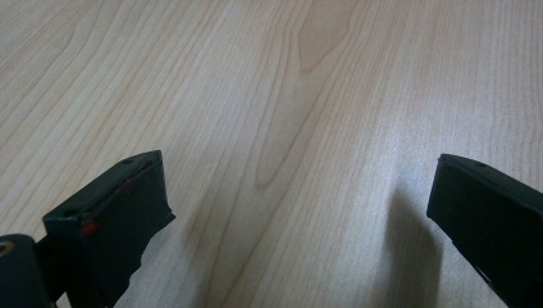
Point (510,170) sits 107 millimetres from the camera.
The scene depth at point (241,93) is 129 millimetres.
Checking point (17,248) against point (172,60), the one with less depth is point (17,248).
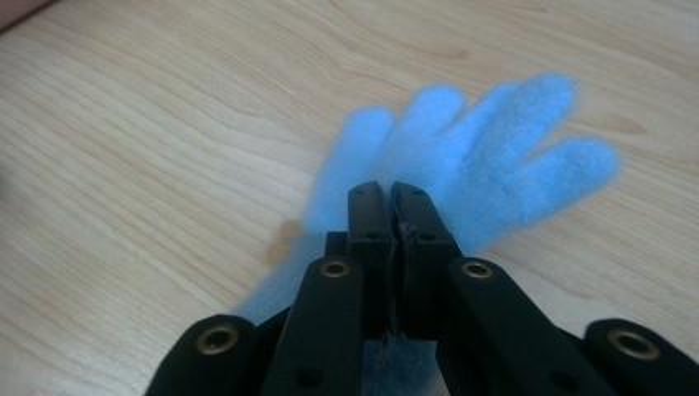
Point (427,139) sits 167 millimetres from the camera.
The scene depth at point (323,302) is 63 millimetres.
Checking point (96,195) against point (605,43), the one with less depth is point (96,195).
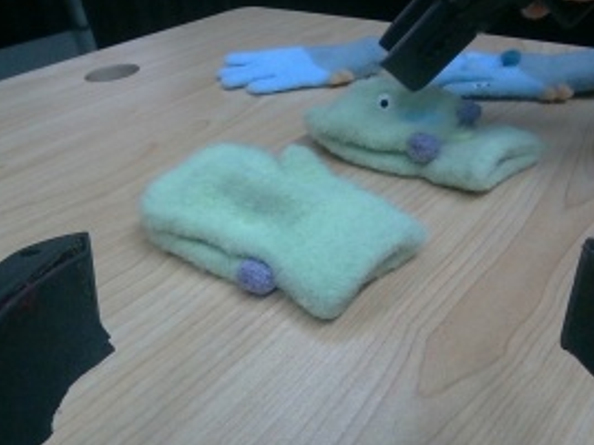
Point (282,231) sits 190 millimetres from the camera.
The scene depth at point (355,299) is 182 millimetres.
Checking point (404,437) against point (530,235), the one with less depth is point (404,437).
